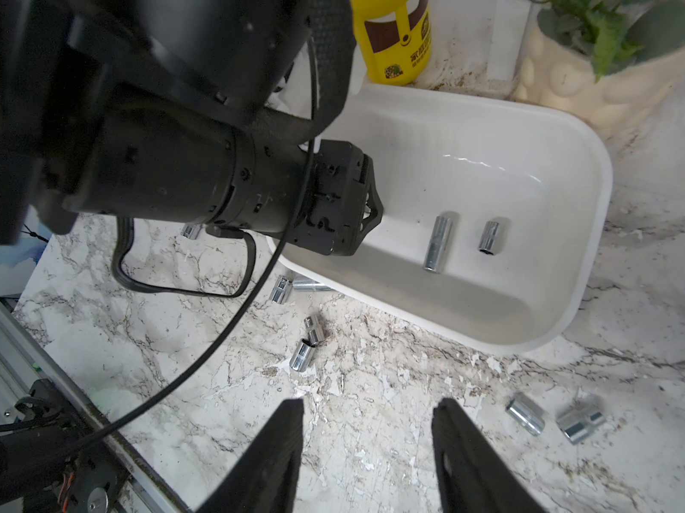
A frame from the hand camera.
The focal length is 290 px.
closer to viewer the point at (677, 255) vs the point at (153, 448)	The point at (677, 255)
estimated depth of the desktop near (659, 332)	0.198 m
which farther the long socket near (438, 243) vs the storage box near (602, 199)	The long socket
real distance the point at (618, 246) to the long socket near (438, 243)	0.139 m
depth at the stubby socket near (490, 238)	0.237 m
estimated depth of the point at (683, 432)	0.184 m
distance from the storage box near (602, 199) to the point at (88, 475)	0.551 m
distance between the point at (677, 255) and the stubby socket near (490, 238)	0.132 m
